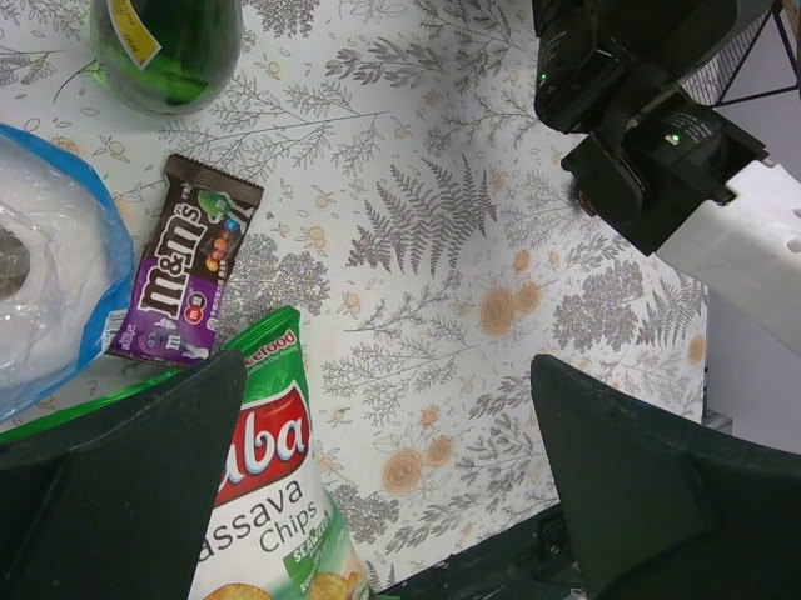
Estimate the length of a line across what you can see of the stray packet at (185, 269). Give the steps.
Real size ≈ 12.8 cm
Edges: (156, 361), (216, 171)
Size in the image = √((216 − 156)² + (361 − 171)²) = 199 px
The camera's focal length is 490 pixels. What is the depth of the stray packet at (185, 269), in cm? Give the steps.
Distance from the camera = focal length × real size / size in the image = 490 × 12.8 / 199 = 31.5 cm
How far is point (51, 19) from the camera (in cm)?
27.4
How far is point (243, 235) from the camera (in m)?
0.334
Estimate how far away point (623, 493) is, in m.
0.092
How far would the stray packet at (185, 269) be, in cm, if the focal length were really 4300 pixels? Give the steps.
Distance from the camera = focal length × real size / size in the image = 4300 × 12.8 / 199 = 276.6 cm
